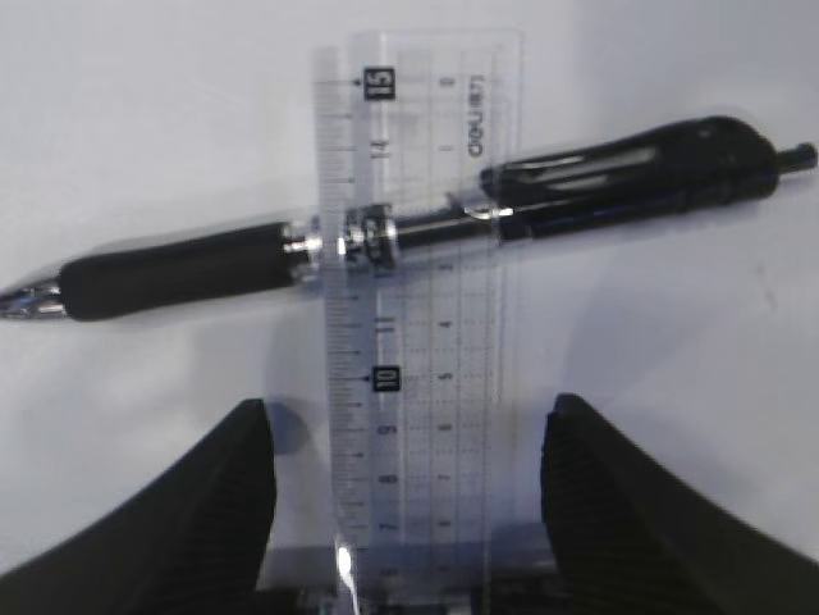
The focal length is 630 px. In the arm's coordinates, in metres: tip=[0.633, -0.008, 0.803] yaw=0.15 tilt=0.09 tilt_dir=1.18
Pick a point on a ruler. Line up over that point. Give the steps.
Ruler: at (419, 109)
Going straight down, the gripper lands at: (405, 415)
Gap right in the image ≈ 0.003 m
Gap up in the image ≈ 0.056 m
Image right, in the arm's axes = (cos(yaw), sin(yaw)) = (cos(0.15), sin(0.15)) = (0.989, 0.149)
Image up, in the arm's axes = (-sin(yaw), cos(yaw)) = (-0.149, 0.989)
Move = gap right × image right + gap up × image up = 0.003 × (0.989, 0.149) + 0.056 × (-0.149, 0.989) = (-0.005, 0.056) m
New position = tip + move = (0.633, -0.008) + (-0.005, 0.056) = (0.628, 0.048) m
Distance to move = √((-0.005)² + 0.056²) = 0.056 m
Lined up before the move (within 0.02 m)? 0.056 ≥ 0.02, so no
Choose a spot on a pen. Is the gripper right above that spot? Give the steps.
Pen: at (689, 165)
Going straight down, the gripper lands at: (405, 415)
Gap right in the image ≈ 0.049 m
Gap up in the image ≈ 0.047 m
Image right, in the arm's axes = (cos(yaw), sin(yaw)) = (cos(0.15), sin(0.15)) = (0.989, 0.149)
Image up, in the arm's axes = (-sin(yaw), cos(yaw)) = (-0.149, 0.989)
Move = gap right × image right + gap up × image up = 0.049 × (0.989, 0.149) + 0.047 × (-0.149, 0.989) = (0.041, 0.054) m
New position = tip + move = (0.633, -0.008) + (0.041, 0.054) = (0.674, 0.046) m
Distance to move = √(0.041² + 0.054²) = 0.068 m
Lined up (within 0.02 m)? 0.068 ≥ 0.02, so no
